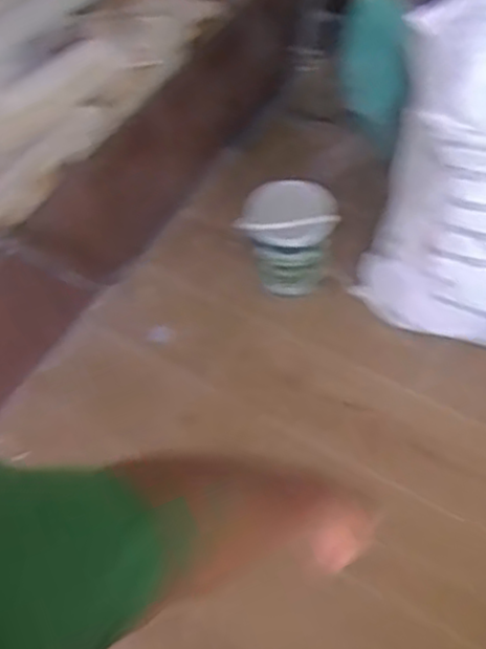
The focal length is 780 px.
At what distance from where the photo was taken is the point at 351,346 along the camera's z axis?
1.669 m

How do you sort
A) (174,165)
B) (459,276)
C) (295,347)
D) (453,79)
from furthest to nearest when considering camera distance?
(174,165) → (295,347) → (459,276) → (453,79)

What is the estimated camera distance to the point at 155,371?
1734 millimetres

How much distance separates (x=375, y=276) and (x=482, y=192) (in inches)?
12.52

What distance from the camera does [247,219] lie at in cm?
159.9

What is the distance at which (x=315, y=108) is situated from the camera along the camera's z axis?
1.932m

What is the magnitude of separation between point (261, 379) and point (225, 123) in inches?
25.90

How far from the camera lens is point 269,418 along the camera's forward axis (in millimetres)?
1676

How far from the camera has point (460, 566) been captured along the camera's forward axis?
1456 millimetres

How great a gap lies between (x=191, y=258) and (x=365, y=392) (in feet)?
1.588

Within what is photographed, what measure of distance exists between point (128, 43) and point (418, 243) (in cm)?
73.2

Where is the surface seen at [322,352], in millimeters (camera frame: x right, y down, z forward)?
(171, 61, 1686)

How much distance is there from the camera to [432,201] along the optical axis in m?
1.440

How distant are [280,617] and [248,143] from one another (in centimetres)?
114.6

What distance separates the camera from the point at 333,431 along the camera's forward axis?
1.648 meters

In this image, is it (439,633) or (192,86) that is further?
(192,86)

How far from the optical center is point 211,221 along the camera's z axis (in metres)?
1.765

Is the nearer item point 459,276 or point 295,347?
point 459,276

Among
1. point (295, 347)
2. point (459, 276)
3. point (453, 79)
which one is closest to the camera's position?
point (453, 79)

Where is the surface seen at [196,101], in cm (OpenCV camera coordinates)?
(-10.7, -51.3, 178.2)

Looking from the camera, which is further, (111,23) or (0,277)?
(111,23)

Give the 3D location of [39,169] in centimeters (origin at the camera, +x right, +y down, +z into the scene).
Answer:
(-37.0, -28.2, 142.2)

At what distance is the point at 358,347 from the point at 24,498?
1.369m
